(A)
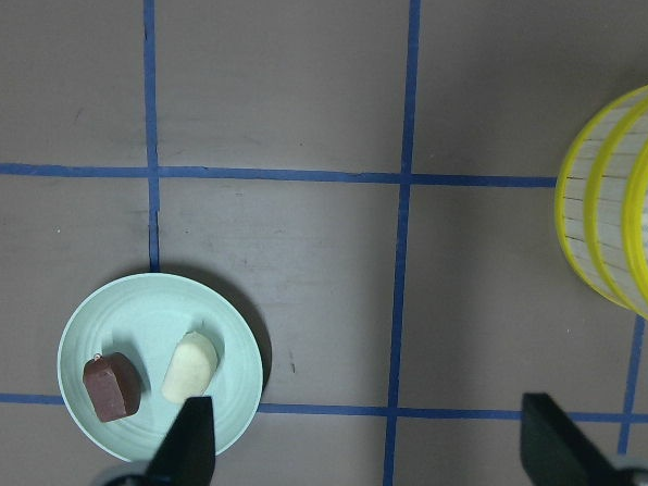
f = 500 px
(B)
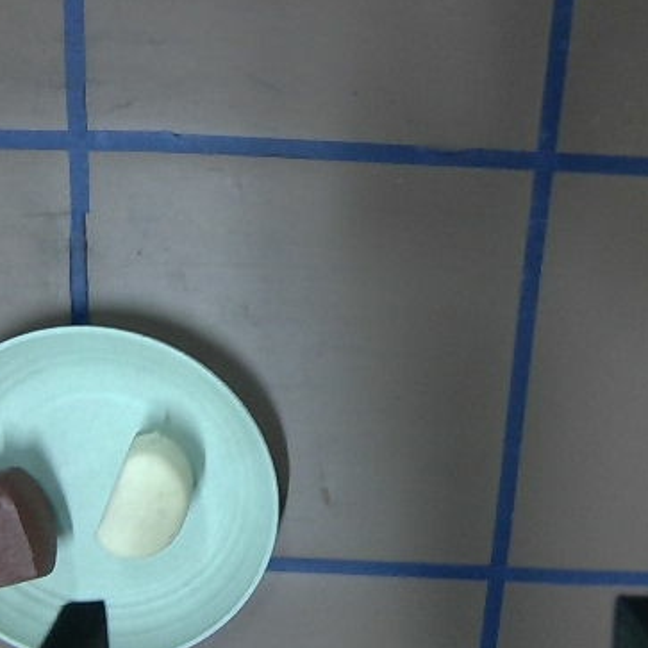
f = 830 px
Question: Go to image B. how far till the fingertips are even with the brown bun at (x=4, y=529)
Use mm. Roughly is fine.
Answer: Approximately 259mm.

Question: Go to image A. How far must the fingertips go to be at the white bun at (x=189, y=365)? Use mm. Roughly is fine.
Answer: roughly 343mm

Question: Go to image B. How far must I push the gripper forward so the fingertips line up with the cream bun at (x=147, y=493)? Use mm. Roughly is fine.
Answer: 259mm from the fingertips.

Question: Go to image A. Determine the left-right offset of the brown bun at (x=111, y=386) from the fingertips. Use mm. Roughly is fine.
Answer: Probably 210mm left.

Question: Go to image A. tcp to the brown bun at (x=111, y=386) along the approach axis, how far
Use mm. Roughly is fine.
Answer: Something like 294mm.

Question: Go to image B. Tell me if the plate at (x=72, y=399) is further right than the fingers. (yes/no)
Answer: no

